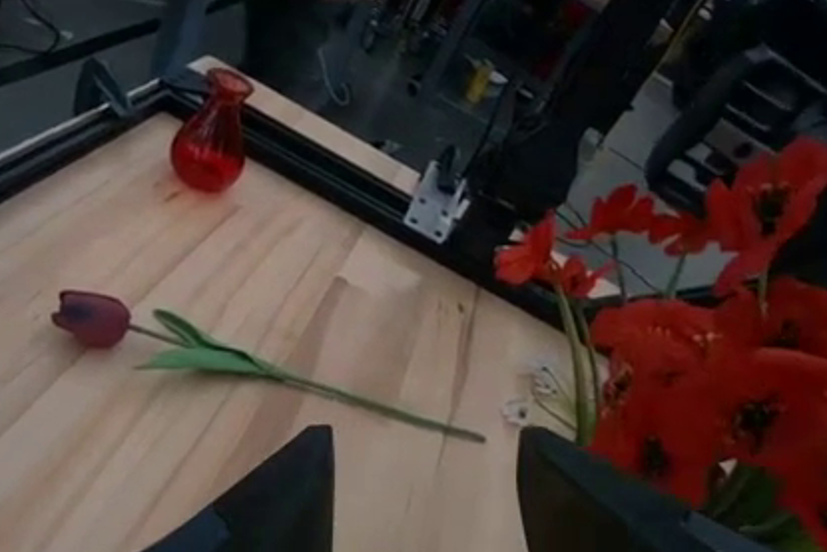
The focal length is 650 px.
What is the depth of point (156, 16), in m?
3.019
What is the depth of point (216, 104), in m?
0.575
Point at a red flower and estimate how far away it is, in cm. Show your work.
Position in the image: (90, 315)
Opposite edges: (60, 306), (124, 332)
Size in the image = √((124 − 60)² + (332 − 306)²) = 69 px
True size ≈ 4.3 cm
Distance = focal length × true size ÷ size in the image = 650 × 4.3 ÷ 69 = 40.5 cm
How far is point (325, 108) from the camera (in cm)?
290.9
